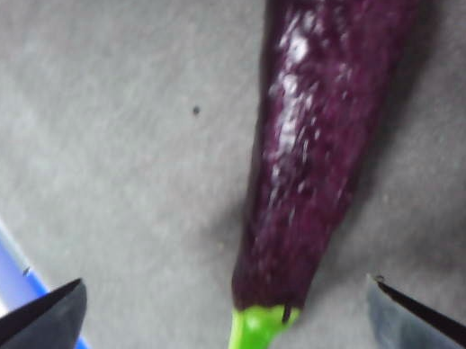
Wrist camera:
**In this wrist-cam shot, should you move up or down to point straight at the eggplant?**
up

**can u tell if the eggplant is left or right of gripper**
right

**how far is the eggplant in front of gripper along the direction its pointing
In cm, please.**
0.8 centimeters

